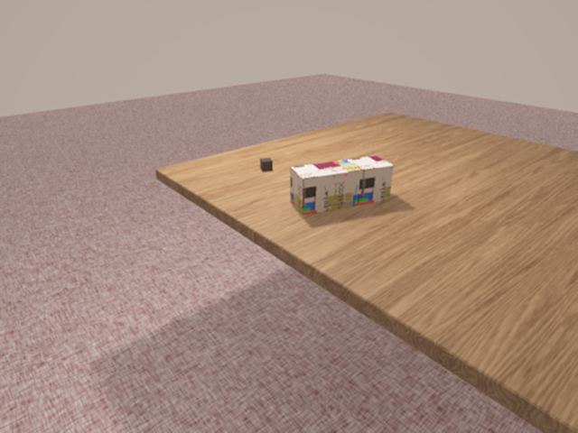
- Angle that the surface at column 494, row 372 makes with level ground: 1°
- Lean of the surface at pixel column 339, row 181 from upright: 0°
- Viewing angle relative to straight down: 63°
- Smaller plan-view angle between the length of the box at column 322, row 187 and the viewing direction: 69°
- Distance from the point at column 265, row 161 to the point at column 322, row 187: 10 inches
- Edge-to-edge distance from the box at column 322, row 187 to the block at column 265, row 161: 8 inches
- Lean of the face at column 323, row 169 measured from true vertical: 90°
